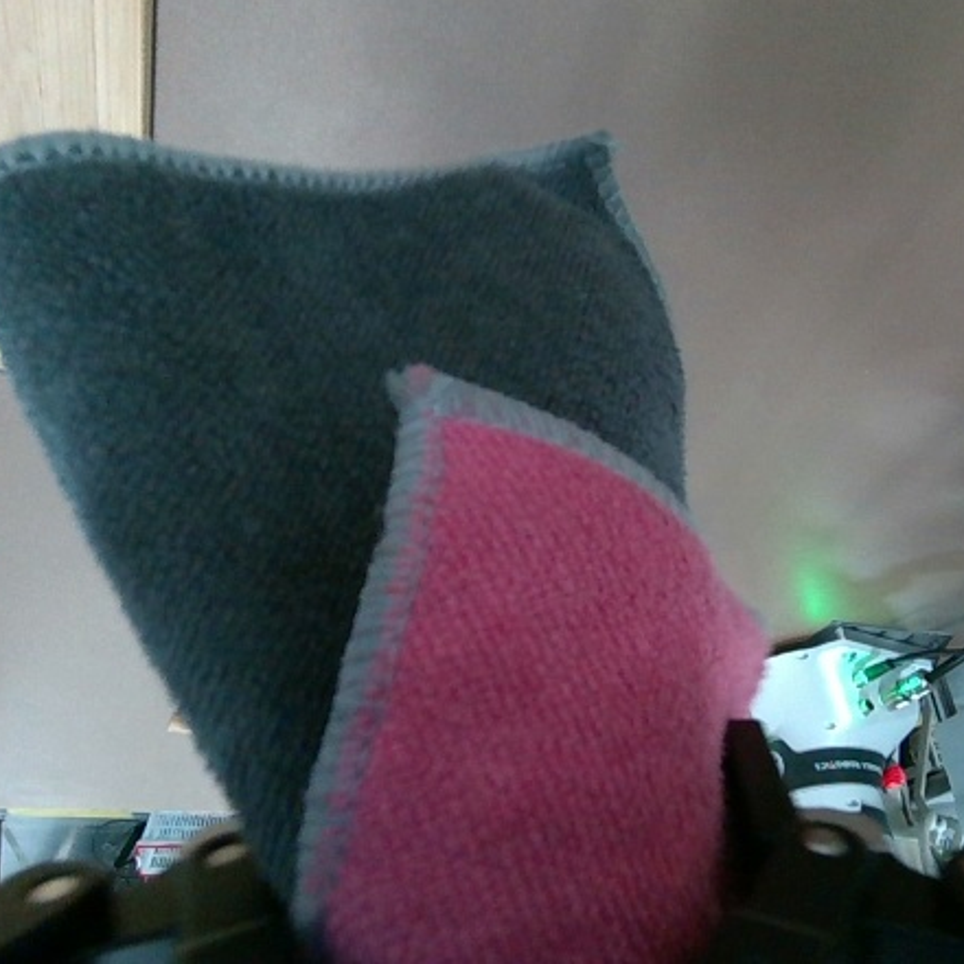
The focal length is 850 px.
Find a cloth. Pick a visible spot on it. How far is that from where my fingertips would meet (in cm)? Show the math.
Where the fingertips would meet: pixel (552, 750), depth ≈ 16.4 cm
Cloth: pixel (200, 318), depth ≈ 11.9 cm
Forward = object depth − fingertip depth = 11.9 − 16.4 = -4.5 cm
Right of the fingertips ≈ -4.7 cm
Down from the fingertips ≈ -7.7 cm
Distance = √(forward² + right² + down²) = √((-4.5)² + (-4.7)² + (-7.7)²) = 10.1 cm
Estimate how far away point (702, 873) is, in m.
0.11
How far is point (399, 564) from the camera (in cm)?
10.7
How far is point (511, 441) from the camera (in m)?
0.12
